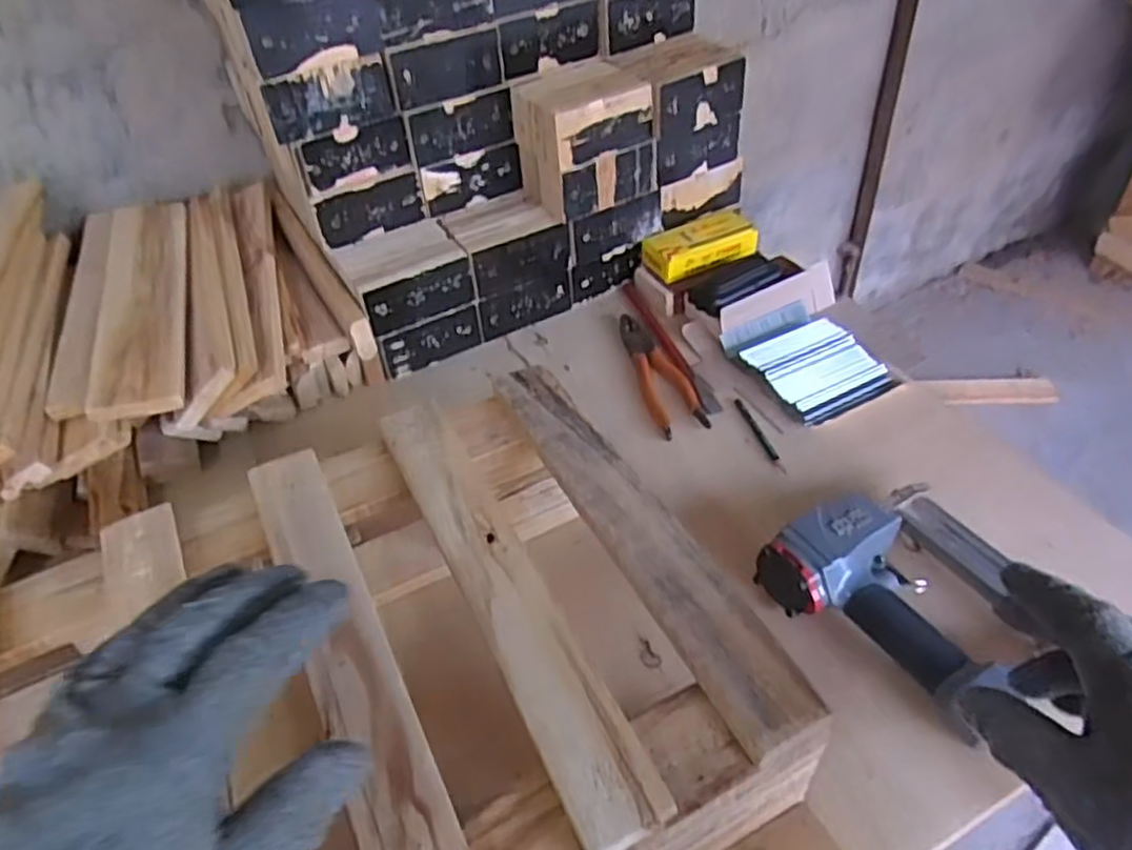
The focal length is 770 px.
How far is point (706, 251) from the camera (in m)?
0.893
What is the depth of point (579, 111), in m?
0.789
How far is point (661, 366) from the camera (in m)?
0.811
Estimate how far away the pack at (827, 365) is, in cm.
78.7
